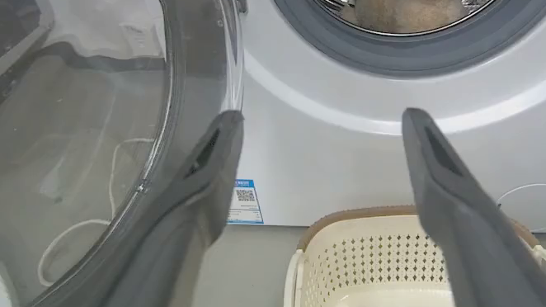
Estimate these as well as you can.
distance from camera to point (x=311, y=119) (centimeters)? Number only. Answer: 53.3
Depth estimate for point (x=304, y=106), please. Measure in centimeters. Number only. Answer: 52.7
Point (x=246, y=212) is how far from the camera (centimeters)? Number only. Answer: 69.5
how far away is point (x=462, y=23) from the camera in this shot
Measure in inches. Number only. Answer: 18.7
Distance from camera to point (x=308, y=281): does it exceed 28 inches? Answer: No.
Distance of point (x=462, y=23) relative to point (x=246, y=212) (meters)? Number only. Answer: 0.443
